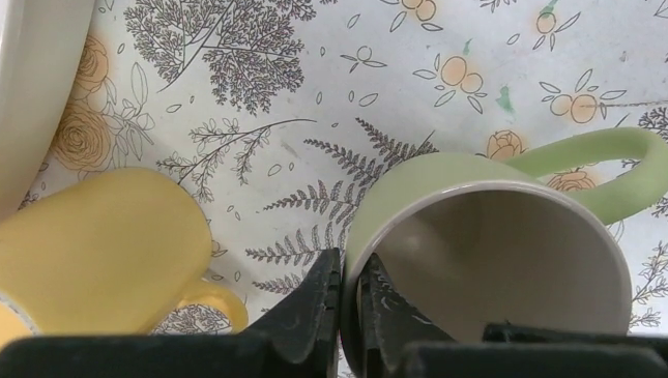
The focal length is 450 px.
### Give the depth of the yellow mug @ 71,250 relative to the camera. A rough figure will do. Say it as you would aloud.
Seventeen centimetres.

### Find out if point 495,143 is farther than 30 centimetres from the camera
No.

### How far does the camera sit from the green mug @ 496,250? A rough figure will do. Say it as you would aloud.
Seventeen centimetres.

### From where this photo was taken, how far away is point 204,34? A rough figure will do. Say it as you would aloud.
Twenty-two centimetres.

